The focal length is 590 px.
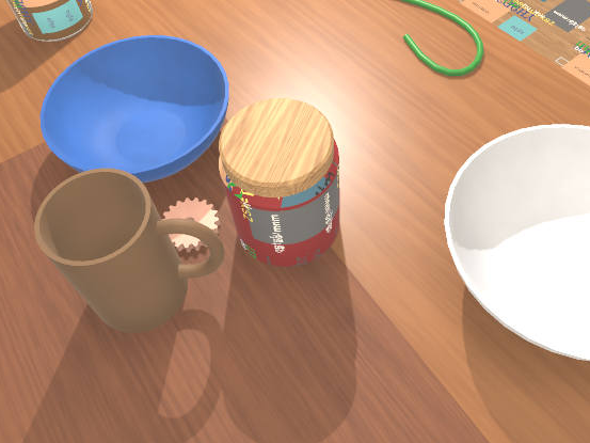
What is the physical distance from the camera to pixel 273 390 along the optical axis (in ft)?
1.316

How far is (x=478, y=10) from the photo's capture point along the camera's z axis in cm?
183.7

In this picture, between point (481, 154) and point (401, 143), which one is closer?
point (481, 154)

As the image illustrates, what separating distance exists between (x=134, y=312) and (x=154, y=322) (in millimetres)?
25

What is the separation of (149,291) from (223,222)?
0.102 m

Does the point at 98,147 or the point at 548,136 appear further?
the point at 98,147

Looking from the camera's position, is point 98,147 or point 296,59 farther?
point 296,59

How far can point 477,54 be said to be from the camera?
0.552m

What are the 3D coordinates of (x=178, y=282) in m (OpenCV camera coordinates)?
(-0.083, 0.043, 0.425)

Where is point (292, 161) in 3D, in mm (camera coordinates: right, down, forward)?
(-1, -37, 371)

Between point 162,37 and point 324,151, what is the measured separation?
0.773 feet

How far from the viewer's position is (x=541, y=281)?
0.426 metres

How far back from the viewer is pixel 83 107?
52.7 centimetres

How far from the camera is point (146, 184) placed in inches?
19.82

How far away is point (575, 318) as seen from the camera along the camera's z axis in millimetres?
408

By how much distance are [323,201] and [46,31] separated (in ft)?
1.243

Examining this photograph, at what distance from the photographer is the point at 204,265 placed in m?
0.418
